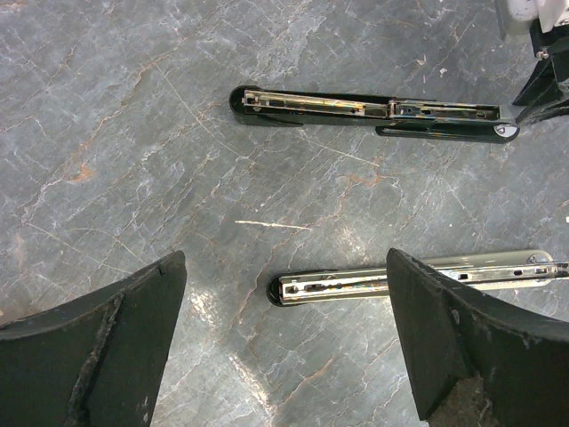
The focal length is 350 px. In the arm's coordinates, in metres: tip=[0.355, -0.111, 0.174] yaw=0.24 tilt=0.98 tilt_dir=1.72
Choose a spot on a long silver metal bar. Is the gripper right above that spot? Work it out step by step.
Long silver metal bar: at (520, 269)
Spot straight below the gripper: (262, 255)
Gap right in the picture ≈ 0.234 m
Gap up in the picture ≈ -0.015 m
Picture right, in the arm's axes = (cos(yaw), sin(yaw)) = (cos(0.24), sin(0.24)) = (0.971, 0.238)
Picture up, in the arm's axes = (-sin(yaw), cos(yaw)) = (-0.238, 0.971)
Move = gap right * picture right + gap up * picture up = 0.234 * (0.971, 0.238) + (-0.015) * (-0.238, 0.971) = (0.231, 0.041) m
Goal = tip + move = (0.355, -0.111) + (0.231, 0.041) = (0.586, -0.070) m
Length of the move = sqrt(0.231^2 + 0.041^2) = 0.235 m
Lined up (within 0.02 m)? 0.235 >= 0.02, so no
